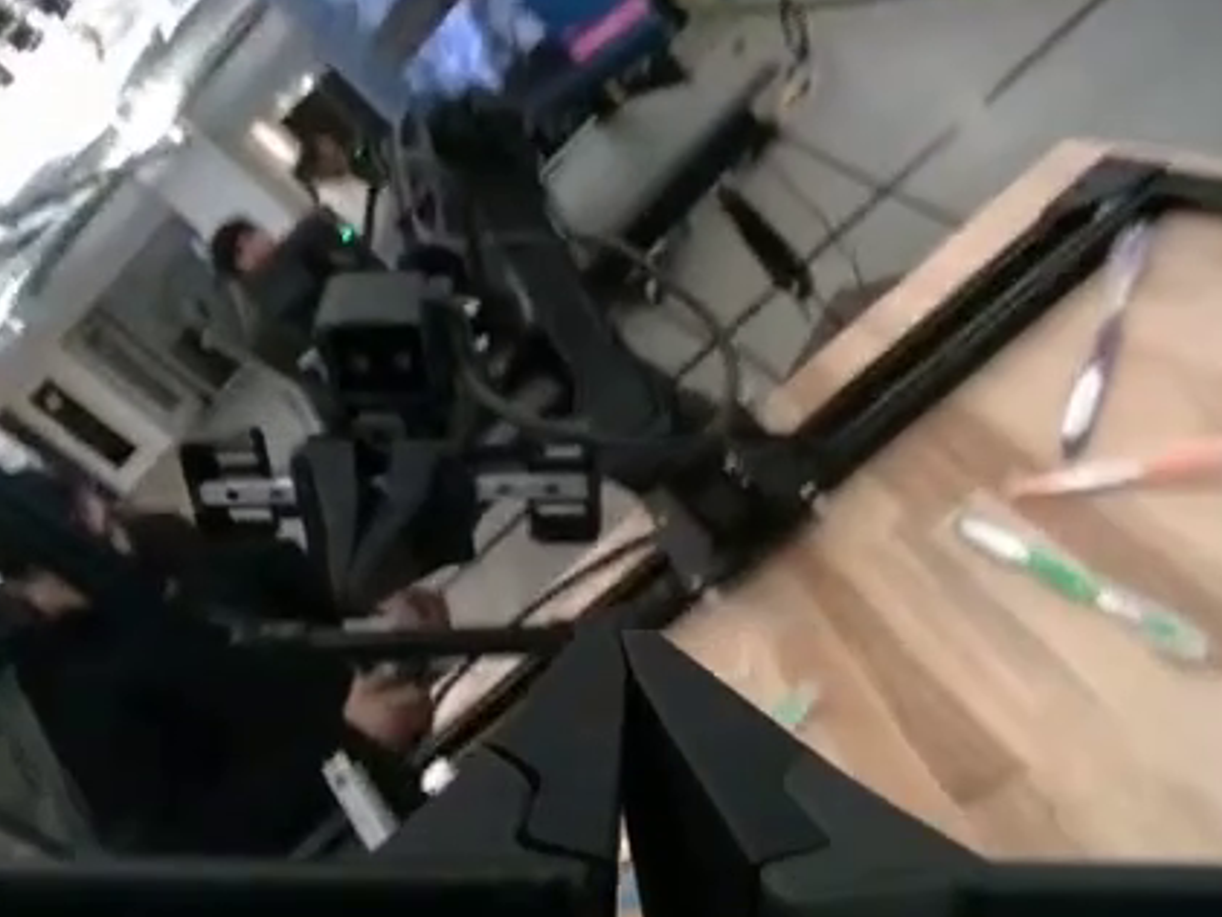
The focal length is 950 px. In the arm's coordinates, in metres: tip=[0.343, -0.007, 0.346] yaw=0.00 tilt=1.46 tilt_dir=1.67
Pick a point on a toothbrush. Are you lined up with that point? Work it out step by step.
Toothbrush: at (1171, 634)
Where the gripper would land, going straight down: below the image
Gap right in the image ≈ 0.081 m
Gap up in the image ≈ 0.273 m
Image right, in the arm's axes = (cos(yaw), sin(yaw)) = (cos(0.00), sin(0.00)) = (1.000, 0.000)
Image up, in the arm's axes = (-sin(yaw), cos(yaw)) = (0.000, 1.000)
Move = gap right × image right + gap up × image up = 0.081 × (1.000, 0.000) + 0.273 × (0.000, 1.000) = (0.081, 0.273) m
Target = tip + move = (0.343, -0.007) + (0.081, 0.273) = (0.424, 0.266) m
Distance to move = √(0.081² + 0.273²) = 0.285 m
Lined up (within 0.02 m)? 0.285 ≥ 0.02, so no
